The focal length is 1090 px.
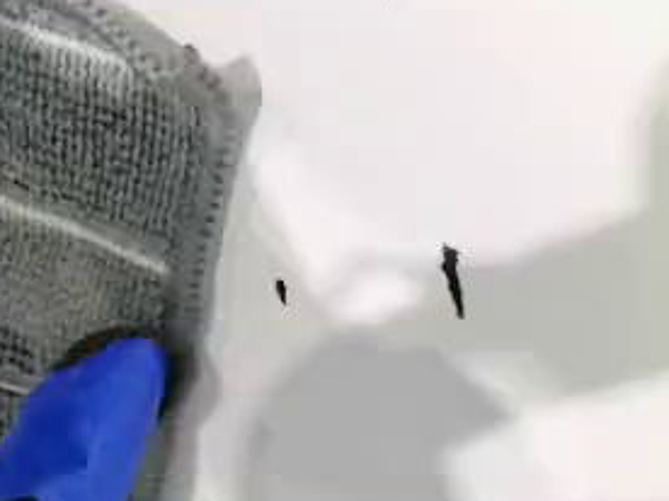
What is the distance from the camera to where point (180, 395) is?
16.6cm

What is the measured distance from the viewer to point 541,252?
0.449 feet

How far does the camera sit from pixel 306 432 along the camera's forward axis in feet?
0.525

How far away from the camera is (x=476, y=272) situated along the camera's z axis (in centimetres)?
14.1

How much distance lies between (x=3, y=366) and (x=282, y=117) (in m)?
0.067

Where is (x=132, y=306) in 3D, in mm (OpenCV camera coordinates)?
(-30, 8, 162)

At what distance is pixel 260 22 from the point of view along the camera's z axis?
0.138m

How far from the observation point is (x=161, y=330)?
0.533ft

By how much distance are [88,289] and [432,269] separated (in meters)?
0.054

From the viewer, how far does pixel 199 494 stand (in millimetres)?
172

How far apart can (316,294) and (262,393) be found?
19mm

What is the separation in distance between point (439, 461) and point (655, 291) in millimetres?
39

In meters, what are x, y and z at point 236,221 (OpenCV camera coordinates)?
(-0.014, -0.004, 0.151)

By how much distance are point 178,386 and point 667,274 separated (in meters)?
0.073

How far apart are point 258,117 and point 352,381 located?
1.55 inches

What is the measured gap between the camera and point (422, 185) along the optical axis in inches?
5.47

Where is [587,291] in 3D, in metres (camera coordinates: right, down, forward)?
(0.031, 0.005, 0.137)

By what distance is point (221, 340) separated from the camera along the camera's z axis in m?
0.159
